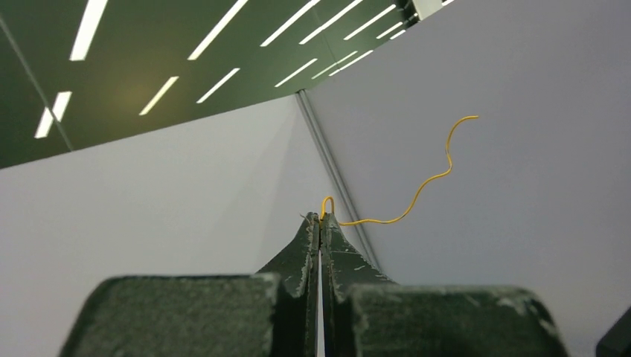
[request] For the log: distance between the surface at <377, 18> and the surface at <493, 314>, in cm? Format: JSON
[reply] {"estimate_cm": 428.0}
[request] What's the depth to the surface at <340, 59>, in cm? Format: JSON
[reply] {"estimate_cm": 434.0}
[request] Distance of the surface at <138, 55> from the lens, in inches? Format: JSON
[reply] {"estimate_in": 109.0}
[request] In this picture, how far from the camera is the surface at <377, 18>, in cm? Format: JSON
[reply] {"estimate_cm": 380.4}
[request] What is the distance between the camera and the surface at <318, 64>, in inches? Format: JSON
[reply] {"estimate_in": 166.1}
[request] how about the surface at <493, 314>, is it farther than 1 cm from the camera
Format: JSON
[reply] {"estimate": true}
